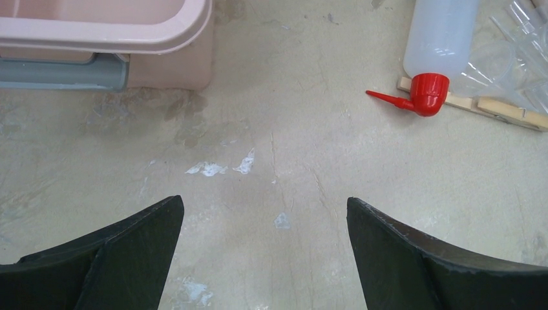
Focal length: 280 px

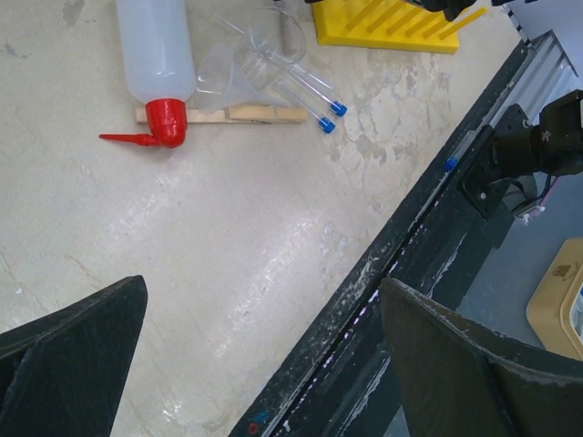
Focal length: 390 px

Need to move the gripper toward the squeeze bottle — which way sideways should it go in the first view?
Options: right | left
right

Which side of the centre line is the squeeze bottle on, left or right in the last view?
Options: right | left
left

